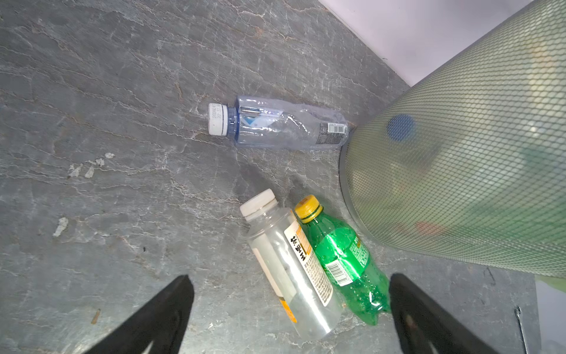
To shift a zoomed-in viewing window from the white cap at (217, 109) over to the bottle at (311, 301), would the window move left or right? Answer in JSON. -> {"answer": "right"}
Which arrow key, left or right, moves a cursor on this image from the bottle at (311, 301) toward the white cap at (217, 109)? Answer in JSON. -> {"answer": "left"}
